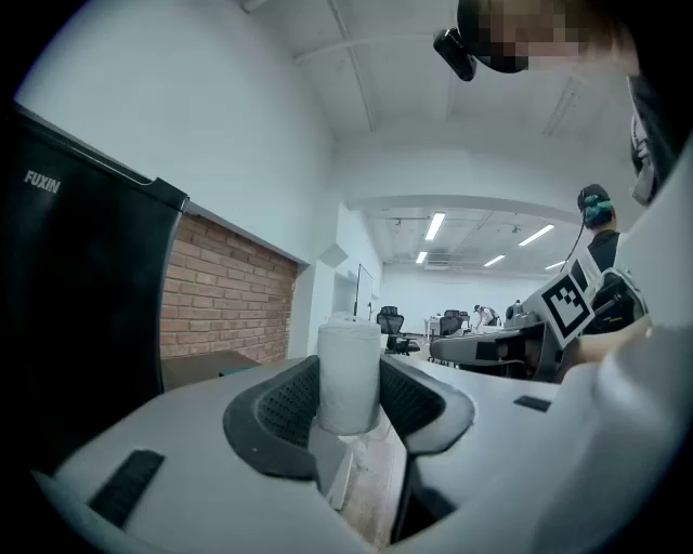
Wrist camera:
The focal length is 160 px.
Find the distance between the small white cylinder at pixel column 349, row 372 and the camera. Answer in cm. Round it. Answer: Around 10 cm.
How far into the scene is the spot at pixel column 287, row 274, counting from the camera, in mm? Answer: It's 1335 mm away.
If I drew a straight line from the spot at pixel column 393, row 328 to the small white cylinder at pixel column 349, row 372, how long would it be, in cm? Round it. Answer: 278 cm or so.
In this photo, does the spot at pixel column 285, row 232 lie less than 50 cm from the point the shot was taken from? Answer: No
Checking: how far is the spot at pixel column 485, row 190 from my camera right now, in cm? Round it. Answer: 120 cm.
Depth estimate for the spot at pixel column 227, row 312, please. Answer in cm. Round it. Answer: Roughly 80 cm.
